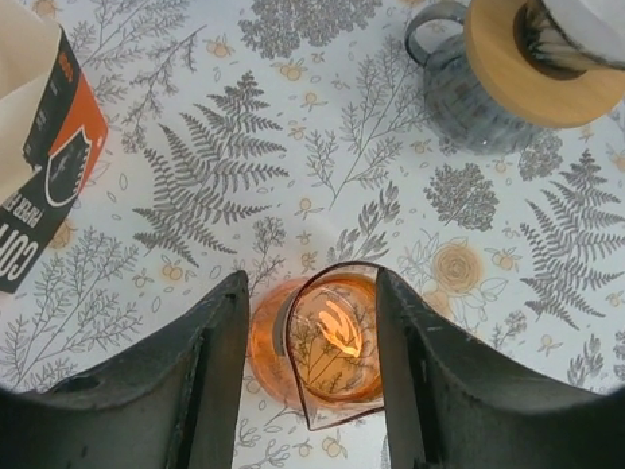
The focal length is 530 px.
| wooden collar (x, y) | x=552, y=73 |
